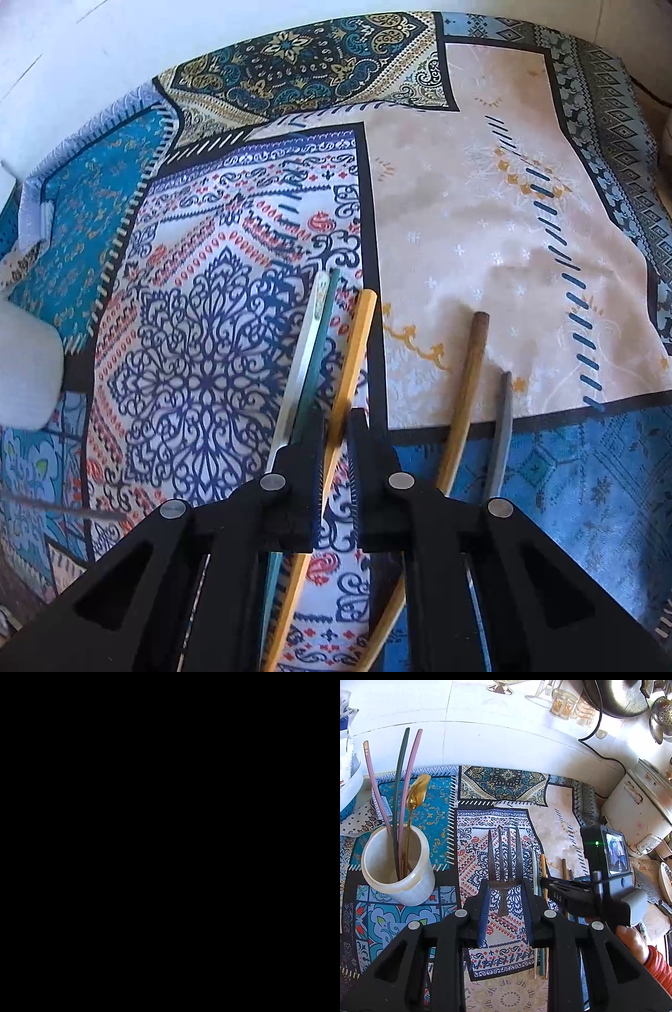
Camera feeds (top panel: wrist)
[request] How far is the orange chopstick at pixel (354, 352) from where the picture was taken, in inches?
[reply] 5.2 inches
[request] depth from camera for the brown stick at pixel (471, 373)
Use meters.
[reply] 0.123 meters
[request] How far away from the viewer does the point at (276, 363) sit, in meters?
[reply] 0.141 meters
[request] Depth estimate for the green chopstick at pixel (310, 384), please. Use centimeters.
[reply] 13.2 centimeters
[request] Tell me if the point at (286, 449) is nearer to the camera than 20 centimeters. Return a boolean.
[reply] true
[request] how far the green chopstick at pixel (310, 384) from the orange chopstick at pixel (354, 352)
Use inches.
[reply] 0.9 inches
